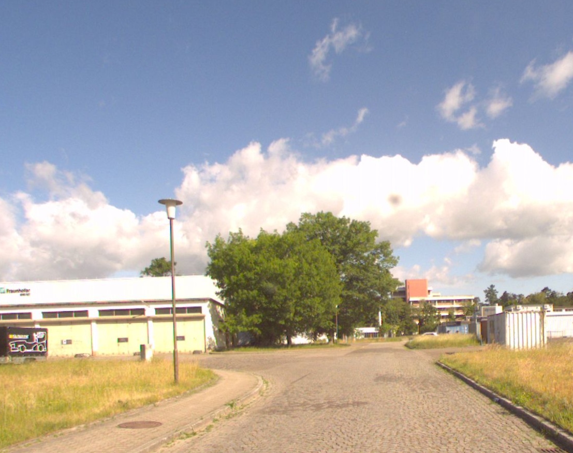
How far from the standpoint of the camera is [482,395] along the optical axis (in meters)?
11.3

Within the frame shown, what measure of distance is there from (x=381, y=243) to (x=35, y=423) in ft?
200

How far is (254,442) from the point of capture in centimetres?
712

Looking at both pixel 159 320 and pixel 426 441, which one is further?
pixel 159 320

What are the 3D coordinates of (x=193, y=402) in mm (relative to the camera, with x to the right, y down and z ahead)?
(-2196, 4081, 12034)

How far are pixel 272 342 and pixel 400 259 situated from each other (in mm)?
20126

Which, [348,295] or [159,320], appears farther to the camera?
[348,295]

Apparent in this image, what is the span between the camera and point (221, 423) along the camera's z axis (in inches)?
374

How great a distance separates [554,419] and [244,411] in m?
6.64

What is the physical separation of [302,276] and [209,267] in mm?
11250

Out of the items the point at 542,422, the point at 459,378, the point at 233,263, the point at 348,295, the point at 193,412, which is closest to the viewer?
the point at 542,422

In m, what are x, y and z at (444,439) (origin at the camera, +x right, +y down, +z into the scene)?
(2.23, 2.94, 6.53)

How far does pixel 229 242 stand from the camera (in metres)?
54.0

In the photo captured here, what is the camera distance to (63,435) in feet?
27.1

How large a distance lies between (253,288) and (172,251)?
3738cm

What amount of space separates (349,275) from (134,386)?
55.7 meters

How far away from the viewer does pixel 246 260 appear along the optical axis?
5208 centimetres

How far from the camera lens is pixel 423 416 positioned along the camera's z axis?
847 cm

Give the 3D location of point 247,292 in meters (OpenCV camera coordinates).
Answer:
(-3.74, 6.44, 52.00)

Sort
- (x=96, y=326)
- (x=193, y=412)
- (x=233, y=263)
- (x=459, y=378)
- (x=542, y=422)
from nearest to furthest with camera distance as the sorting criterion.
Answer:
1. (x=542, y=422)
2. (x=193, y=412)
3. (x=459, y=378)
4. (x=233, y=263)
5. (x=96, y=326)

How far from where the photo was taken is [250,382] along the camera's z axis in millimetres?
16461

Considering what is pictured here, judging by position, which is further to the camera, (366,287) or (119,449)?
(366,287)

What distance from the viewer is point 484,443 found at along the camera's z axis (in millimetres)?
6183
